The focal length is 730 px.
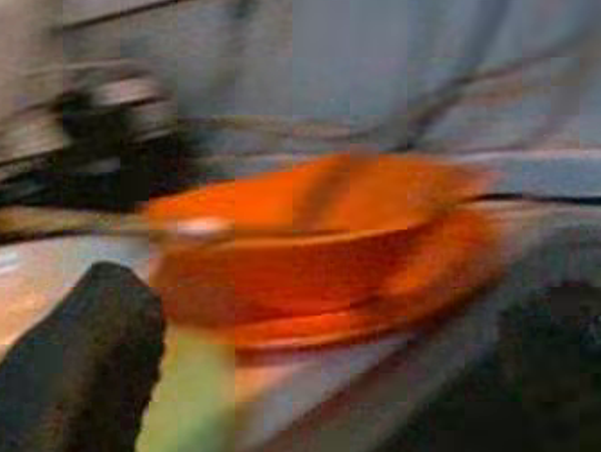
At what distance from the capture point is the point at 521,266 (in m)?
0.395

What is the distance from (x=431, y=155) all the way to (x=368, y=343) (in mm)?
241

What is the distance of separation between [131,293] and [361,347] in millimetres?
247

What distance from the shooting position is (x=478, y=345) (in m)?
0.324

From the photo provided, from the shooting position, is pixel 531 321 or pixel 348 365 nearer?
pixel 531 321

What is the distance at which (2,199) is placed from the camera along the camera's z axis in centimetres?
54.7

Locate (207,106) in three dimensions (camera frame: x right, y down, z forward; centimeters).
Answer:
(-9.1, -11.6, 70.5)

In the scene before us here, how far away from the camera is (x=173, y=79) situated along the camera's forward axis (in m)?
0.730

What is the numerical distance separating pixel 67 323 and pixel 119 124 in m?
0.612

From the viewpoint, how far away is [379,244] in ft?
1.058

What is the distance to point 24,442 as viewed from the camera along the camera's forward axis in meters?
0.063

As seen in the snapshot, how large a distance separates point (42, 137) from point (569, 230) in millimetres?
483

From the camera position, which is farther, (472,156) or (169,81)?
(169,81)

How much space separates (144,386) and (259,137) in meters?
0.582

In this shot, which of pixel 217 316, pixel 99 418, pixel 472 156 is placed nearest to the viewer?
pixel 99 418

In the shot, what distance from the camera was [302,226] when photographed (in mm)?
451

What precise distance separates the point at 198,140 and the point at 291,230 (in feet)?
0.967

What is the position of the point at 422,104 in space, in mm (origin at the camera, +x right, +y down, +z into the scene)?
(89, -88, 530)

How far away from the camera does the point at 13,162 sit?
676mm

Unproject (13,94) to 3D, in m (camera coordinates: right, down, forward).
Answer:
(-0.319, -0.146, 0.800)

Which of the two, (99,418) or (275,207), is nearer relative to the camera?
(99,418)

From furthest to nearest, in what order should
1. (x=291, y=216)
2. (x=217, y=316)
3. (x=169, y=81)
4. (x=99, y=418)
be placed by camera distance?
(x=169, y=81)
(x=291, y=216)
(x=217, y=316)
(x=99, y=418)

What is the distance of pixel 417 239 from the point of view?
0.337 metres
